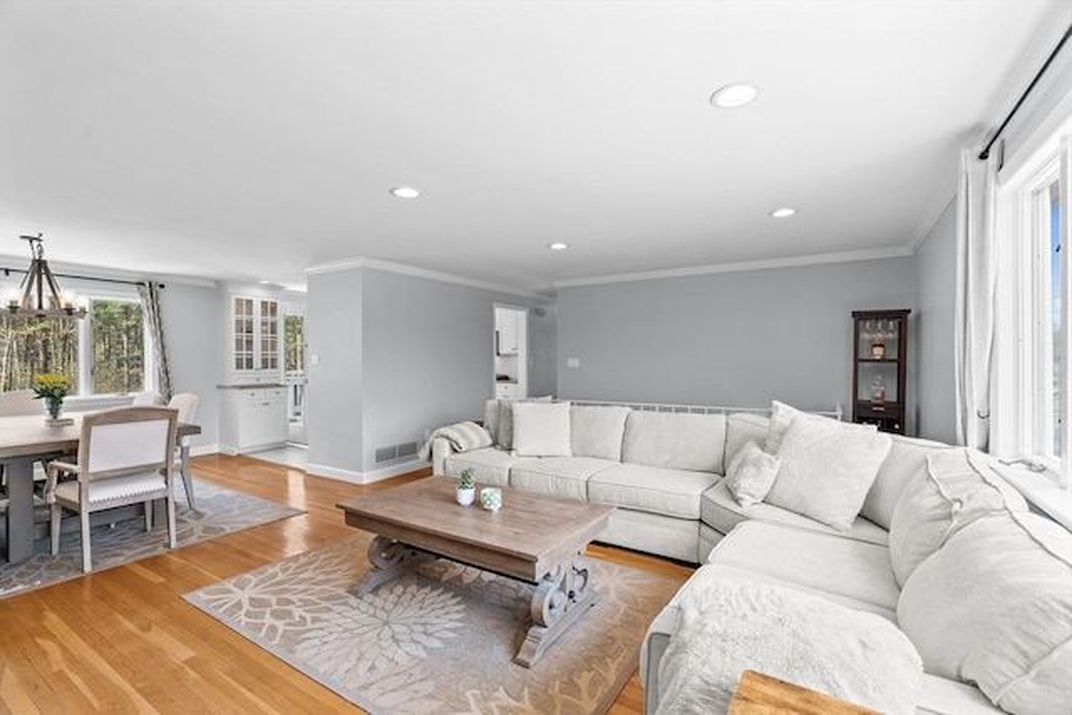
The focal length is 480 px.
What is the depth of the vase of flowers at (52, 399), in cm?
371.9
